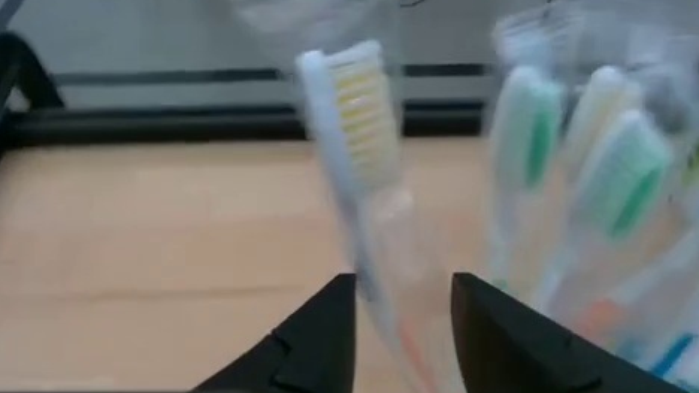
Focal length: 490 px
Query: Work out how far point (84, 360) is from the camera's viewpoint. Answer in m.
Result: 0.248 metres.
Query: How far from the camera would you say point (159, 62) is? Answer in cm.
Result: 175.6 centimetres.
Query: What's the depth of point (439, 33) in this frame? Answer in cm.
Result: 183.4 centimetres.
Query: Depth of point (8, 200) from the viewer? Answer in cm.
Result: 31.1 centimetres.
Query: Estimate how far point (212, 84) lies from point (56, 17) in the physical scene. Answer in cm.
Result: 81.2 centimetres.
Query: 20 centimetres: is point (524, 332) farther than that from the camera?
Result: No.
